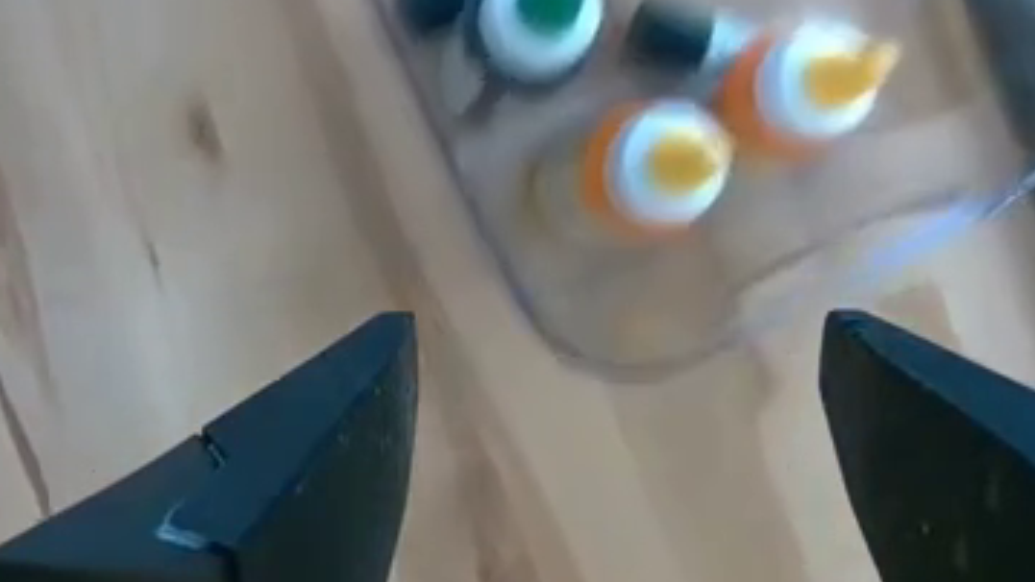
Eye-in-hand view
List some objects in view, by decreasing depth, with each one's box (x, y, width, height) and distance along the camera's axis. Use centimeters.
- bottle with orange cap: [715, 17, 184, 144]; 22.9 cm
- bottle with orange cap: [530, 98, 202, 144]; 22.1 cm

